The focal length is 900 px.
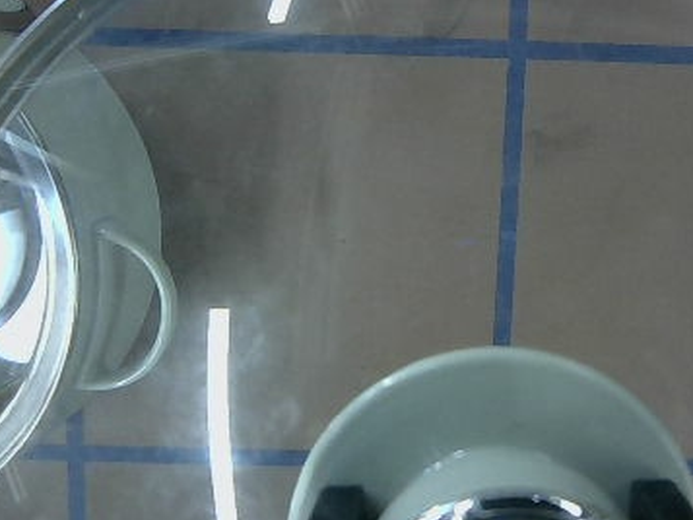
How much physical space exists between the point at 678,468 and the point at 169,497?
0.384 m

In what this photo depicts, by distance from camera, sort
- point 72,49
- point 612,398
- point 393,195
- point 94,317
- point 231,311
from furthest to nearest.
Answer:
point 393,195 → point 231,311 → point 94,317 → point 72,49 → point 612,398

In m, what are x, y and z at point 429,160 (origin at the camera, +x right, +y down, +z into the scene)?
(0.046, -0.055, 0.492)

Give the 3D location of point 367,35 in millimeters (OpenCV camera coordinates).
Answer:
(11, -118, 468)

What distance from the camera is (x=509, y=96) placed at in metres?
0.480

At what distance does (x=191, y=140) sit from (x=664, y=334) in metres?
0.285

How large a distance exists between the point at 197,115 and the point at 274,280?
10.9cm

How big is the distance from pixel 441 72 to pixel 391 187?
69mm

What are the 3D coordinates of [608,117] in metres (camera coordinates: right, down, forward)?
(0.144, -0.078, 0.479)

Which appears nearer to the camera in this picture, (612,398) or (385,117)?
(612,398)

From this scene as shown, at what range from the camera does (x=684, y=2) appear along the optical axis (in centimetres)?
42.5

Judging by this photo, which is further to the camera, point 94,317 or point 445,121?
point 445,121

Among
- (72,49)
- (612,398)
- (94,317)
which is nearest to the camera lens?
(612,398)

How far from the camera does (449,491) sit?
0.452 ft

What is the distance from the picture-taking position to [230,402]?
0.540 meters

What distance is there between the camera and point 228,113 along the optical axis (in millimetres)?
419

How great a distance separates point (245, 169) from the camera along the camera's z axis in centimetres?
46.0

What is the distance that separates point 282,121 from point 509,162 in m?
0.127

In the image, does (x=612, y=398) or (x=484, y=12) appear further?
(x=484, y=12)

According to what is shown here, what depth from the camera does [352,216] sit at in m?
0.502

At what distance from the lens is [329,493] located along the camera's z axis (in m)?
0.153

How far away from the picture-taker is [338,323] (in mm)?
511

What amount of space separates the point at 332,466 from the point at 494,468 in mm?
27
